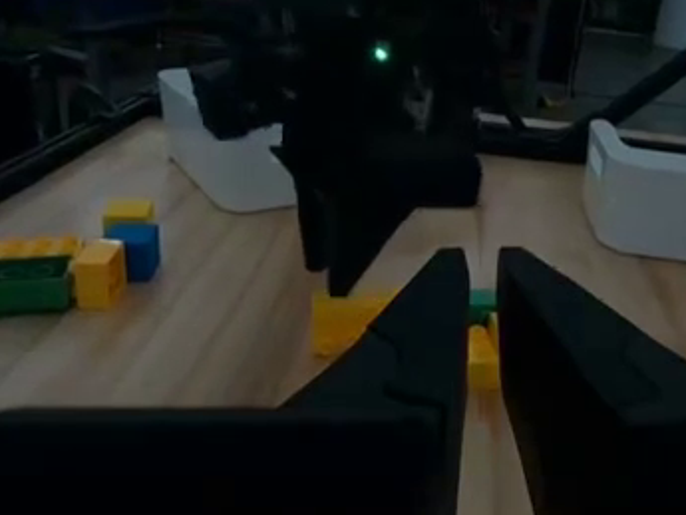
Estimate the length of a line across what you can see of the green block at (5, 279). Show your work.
Real size ≈ 3.1 cm
Edges: (5, 261), (7, 312)
Size in pixels = √((7 - 5)² + (312 - 261)²) = 51 px
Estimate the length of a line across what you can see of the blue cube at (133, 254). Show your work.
Real size ≈ 3.8 cm
Edges: (133, 223), (133, 281)
Size in pixels = 281 - 223 = 58 px
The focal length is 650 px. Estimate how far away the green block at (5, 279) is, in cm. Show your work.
Depth = focal length · real size / size in pixels = 650 · 3.1 / 51 = 39.5 cm
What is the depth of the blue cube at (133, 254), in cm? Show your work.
Depth = focal length · real size / size in pixels = 650 · 3.8 / 58 = 42.6 cm
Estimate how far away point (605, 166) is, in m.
0.551
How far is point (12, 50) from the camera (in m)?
2.243
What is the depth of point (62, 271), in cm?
38.8
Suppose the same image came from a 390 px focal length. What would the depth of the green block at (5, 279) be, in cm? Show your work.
Depth = focal length · real size / size in pixels = 390 · 3.1 / 51 = 23.7 cm
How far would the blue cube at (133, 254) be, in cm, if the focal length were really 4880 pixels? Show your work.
Depth = focal length · real size / size in pixels = 4880 · 3.8 / 58 = 319.7 cm
